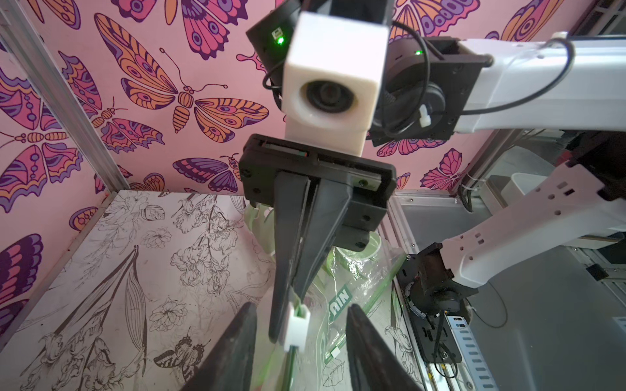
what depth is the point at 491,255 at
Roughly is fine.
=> About 31 centimeters from the camera.
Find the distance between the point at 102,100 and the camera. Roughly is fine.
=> About 48 centimeters from the camera.
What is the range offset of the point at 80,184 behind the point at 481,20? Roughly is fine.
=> Looks like 13 centimeters.
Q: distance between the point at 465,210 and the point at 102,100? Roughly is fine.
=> I'd say 98 centimeters.
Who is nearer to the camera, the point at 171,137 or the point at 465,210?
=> the point at 171,137
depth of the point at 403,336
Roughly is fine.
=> Depth: 42 centimeters.
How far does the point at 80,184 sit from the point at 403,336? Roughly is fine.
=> Roughly 79 centimeters in a straight line.
